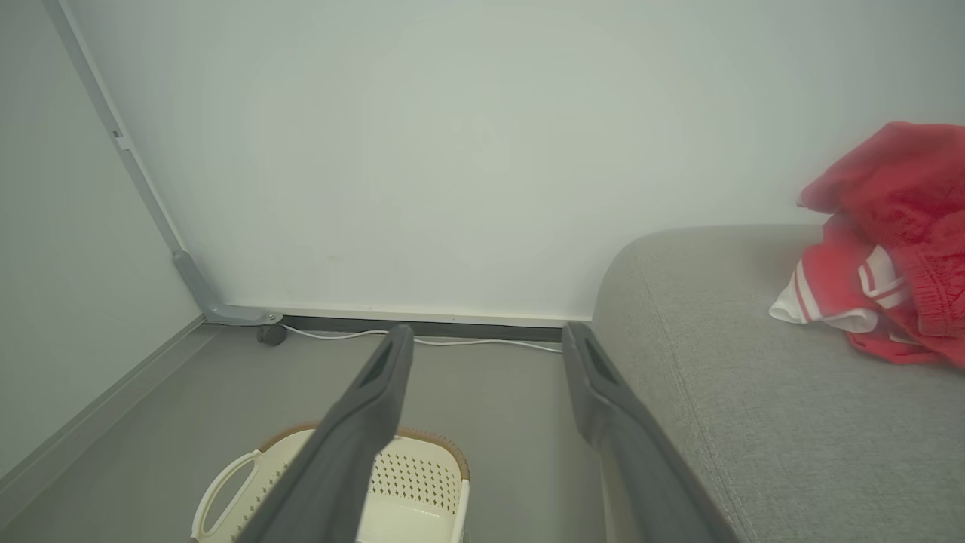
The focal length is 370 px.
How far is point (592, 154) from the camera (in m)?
0.636
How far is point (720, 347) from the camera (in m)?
0.312
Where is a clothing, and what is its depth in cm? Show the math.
Pixel: (889, 250)
Endpoints: (866, 139), (866, 352)
Size in pixels = 352 - 139 = 213 px
Actual size: about 15.8 cm
Depth = focal length * actual size / size in pixels = 370 * 15.8 / 213 = 27.4 cm
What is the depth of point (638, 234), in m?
0.701
